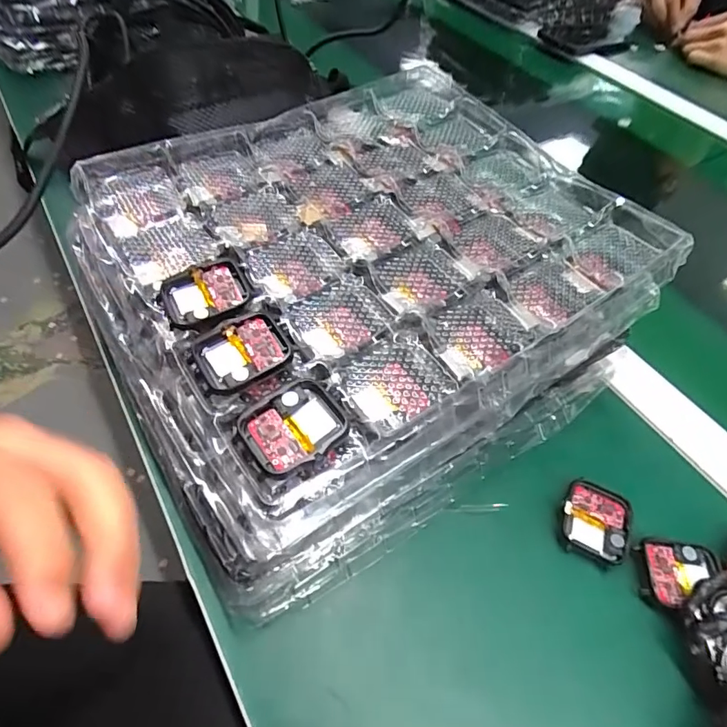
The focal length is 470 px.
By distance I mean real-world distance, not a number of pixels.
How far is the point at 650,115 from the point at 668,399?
893 mm

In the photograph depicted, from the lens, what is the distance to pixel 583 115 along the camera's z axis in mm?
965

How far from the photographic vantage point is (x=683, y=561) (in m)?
0.266

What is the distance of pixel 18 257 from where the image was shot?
1317 millimetres

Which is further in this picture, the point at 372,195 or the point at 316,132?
the point at 316,132

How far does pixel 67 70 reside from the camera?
540 mm

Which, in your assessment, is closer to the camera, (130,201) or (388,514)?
(388,514)

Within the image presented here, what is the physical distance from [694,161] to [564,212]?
92.0 cm

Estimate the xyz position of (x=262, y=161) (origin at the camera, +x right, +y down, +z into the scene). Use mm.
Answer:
(-72, -144, 338)

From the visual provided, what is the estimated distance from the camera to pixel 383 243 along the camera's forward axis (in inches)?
11.71

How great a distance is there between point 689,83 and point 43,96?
990mm

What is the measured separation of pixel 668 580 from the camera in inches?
10.20

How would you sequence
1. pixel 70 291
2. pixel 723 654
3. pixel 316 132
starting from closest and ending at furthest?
pixel 723 654 < pixel 316 132 < pixel 70 291

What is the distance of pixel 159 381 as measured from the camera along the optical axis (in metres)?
0.246

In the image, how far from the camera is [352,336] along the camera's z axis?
0.829ft

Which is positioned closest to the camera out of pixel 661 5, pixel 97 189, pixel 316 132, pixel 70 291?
pixel 97 189

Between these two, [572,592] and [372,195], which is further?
[372,195]

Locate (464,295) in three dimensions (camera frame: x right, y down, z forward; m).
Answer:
(0.058, -0.039, 0.272)

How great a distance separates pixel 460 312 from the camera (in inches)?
10.42

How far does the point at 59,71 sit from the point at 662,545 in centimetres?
72.6

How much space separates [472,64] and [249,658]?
937mm

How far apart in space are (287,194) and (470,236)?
0.127 meters

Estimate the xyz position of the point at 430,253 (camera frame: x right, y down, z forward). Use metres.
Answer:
(0.041, -0.068, 0.292)
